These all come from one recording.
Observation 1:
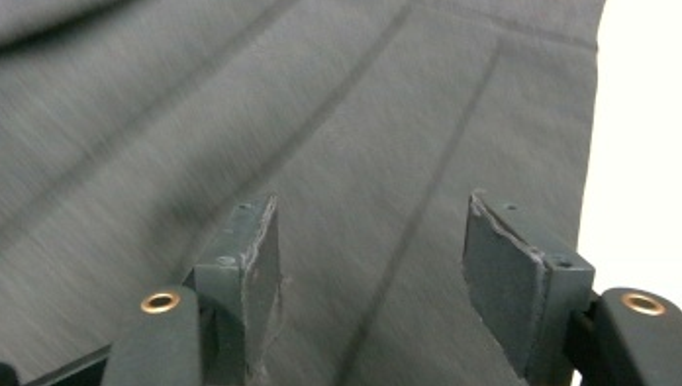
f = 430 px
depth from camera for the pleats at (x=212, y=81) 18 centimeters
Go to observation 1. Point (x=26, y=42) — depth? 18 centimeters
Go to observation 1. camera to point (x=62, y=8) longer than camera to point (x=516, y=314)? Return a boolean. true
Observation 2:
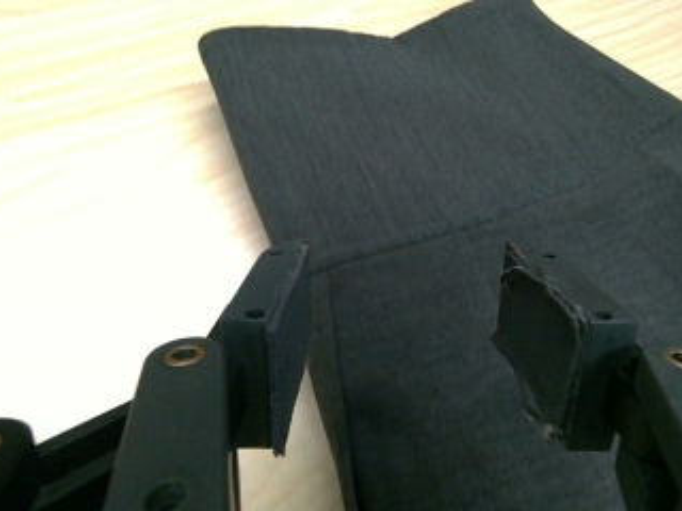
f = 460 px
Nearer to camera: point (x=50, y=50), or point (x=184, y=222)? point (x=184, y=222)
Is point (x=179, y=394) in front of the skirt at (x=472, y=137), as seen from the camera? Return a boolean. true
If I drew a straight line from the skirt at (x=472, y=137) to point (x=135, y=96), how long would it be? 16 centimeters
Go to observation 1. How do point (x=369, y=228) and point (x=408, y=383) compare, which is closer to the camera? point (x=408, y=383)
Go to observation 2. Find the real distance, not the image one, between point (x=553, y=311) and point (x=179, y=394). 6 centimeters
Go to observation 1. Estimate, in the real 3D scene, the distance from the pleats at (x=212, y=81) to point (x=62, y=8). 8 centimeters
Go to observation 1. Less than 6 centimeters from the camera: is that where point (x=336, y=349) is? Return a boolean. false
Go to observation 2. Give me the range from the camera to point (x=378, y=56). 23 centimeters
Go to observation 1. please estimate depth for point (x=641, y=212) 17 centimeters
